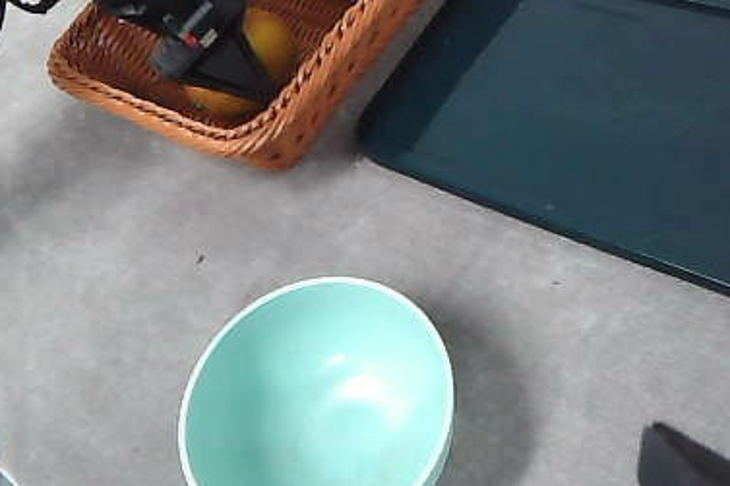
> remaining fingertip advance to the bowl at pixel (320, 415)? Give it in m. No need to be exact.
0.25 meters
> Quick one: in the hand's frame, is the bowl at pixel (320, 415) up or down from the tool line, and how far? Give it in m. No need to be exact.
down: 0.15 meters
